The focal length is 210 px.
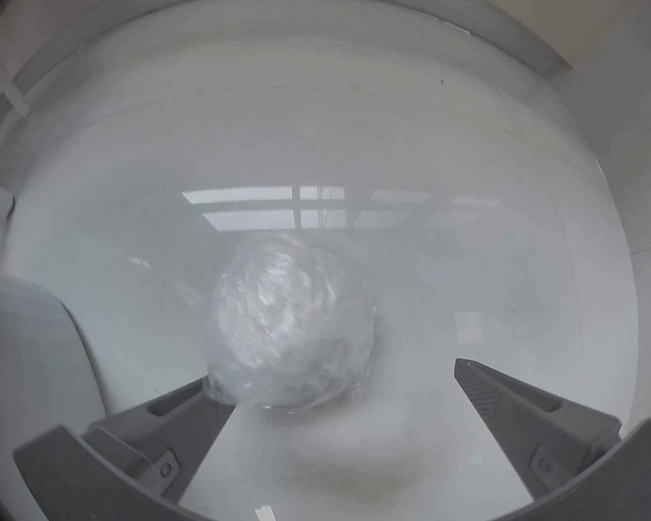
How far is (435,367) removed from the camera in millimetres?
127

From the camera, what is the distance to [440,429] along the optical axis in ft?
0.382

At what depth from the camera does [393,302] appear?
0.136 meters

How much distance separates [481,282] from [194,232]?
0.726 feet

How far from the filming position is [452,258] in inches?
5.81

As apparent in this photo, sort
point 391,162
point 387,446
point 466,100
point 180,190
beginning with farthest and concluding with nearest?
point 466,100, point 391,162, point 180,190, point 387,446

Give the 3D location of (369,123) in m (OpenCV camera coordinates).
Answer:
(0.038, -0.125, 0.171)

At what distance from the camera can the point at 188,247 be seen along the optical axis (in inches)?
5.29

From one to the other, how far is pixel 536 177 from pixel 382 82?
232mm

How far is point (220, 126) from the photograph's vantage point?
0.158 m

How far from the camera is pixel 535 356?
134mm

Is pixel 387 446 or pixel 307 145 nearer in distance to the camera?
pixel 387 446

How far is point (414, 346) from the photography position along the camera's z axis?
0.426ft

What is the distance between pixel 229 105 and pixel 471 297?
0.269 metres

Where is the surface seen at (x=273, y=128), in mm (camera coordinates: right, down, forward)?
(-46, -110, 161)

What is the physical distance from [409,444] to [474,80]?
467 mm

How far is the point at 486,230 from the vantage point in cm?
15.7

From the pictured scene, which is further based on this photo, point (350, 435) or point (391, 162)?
point (391, 162)

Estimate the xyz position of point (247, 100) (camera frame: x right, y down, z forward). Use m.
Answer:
(-0.076, -0.148, 0.167)

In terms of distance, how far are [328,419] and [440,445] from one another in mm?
90

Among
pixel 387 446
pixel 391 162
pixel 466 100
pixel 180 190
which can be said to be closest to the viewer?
pixel 387 446

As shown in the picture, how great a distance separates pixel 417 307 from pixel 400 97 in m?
0.215

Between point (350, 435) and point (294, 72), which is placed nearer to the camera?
point (350, 435)
